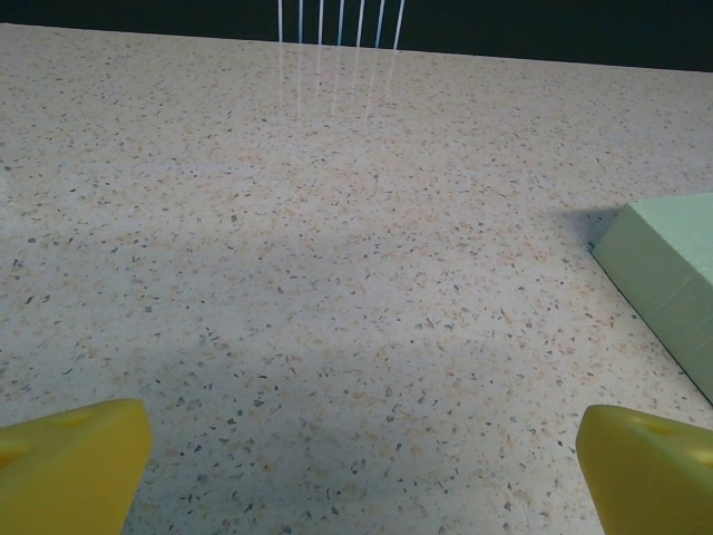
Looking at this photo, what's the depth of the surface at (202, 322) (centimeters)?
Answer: approximately 19.6 cm
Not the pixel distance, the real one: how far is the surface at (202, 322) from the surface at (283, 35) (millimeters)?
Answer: approximately 319 mm
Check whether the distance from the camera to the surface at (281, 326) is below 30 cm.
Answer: yes
